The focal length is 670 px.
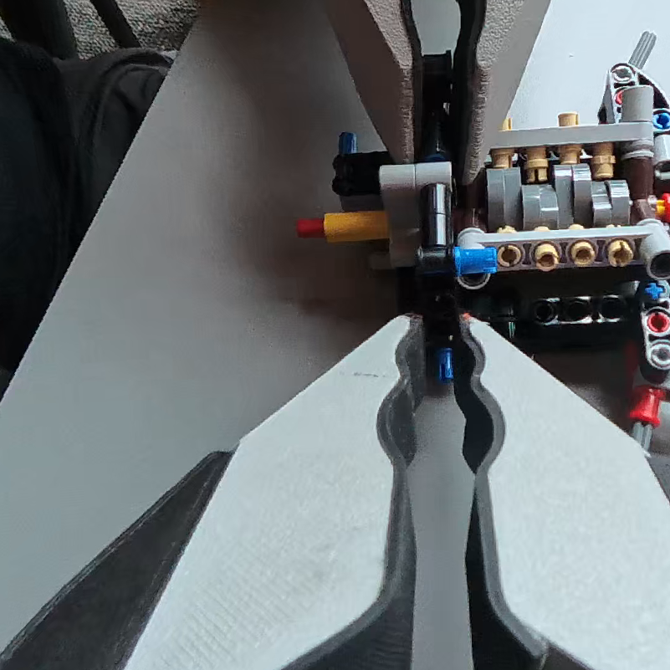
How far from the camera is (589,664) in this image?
0.201ft

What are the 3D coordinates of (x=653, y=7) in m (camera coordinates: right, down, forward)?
(0.105, -0.104, 0.212)

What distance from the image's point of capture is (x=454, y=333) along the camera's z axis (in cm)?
13.3

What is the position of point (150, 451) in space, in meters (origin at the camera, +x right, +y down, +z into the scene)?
(-0.043, 0.031, 0.176)

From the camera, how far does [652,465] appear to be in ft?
0.283

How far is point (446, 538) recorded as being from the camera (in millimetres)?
151

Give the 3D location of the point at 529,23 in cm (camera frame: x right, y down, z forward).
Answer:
(4.4, -6.6, 14.7)

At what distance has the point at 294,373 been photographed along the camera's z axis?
17.8cm

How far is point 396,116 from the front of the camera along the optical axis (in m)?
0.153

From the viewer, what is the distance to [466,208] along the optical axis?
16.1cm

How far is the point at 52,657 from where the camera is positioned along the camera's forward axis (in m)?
0.071

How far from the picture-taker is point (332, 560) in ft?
0.255
